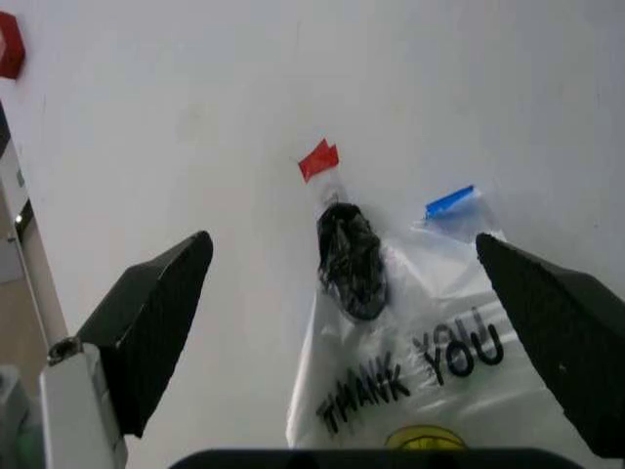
### Measure how much further back pixel x=88, y=73 is relative to pixel x=380, y=385. Measure in inches. Leave out the unit.
13.5

### Which has more distance from the camera: pixel x=300, y=347 or pixel x=573, y=53?
pixel x=300, y=347

### Let me know the depth of pixel x=207, y=134. Measure in inches. Leave out the unit.
21.3

